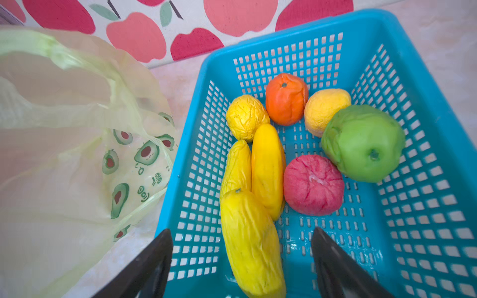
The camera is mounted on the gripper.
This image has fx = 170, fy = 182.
**The green fruit seen at (363, 140) is the target. How far do I shift sideways and vertically to align? [millimeters] Roughly is fine. Write numbers in words.**
right by one hundred thirteen millimetres / up by twenty millimetres

**How deep is the basket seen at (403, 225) relative to the fingertips, in the gripper's pointing direction? [millimeters] Roughly is fine. Write numbers in words.**
fifty-one millimetres

**how far forward must the claw go to be level with the green fruit seen at (363, 140)
[millimeters] Roughly is fine. Write numbers in words.**
seventy-four millimetres

**Give the lateral move that would center the gripper on the basket. [millimeters] Roughly is fine. Write numbers in words.**
right by one hundred sixty-four millimetres

**The long yellow fruit seen at (249, 231): how far in front of the fingers, along the direction the hand points? [millimeters] Roughly is fine. Write numbers in words.**
fifty-seven millimetres

